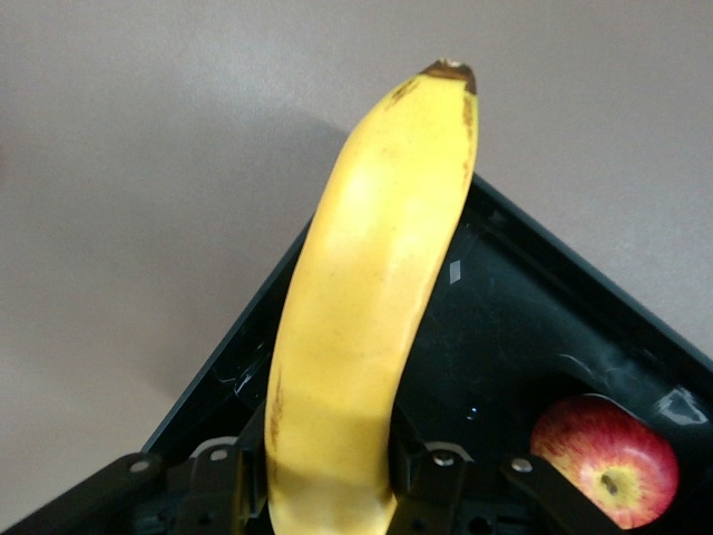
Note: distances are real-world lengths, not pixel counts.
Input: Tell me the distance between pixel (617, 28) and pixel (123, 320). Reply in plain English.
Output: 0.409 m or so.
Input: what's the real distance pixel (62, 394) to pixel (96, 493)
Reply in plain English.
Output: It comes to 0.341 m.
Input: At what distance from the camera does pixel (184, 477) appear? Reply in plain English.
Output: 0.113 m.
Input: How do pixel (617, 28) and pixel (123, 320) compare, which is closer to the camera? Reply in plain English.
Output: Pixel (617, 28) is closer.
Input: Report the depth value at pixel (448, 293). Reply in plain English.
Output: Somewhere near 0.304 m.
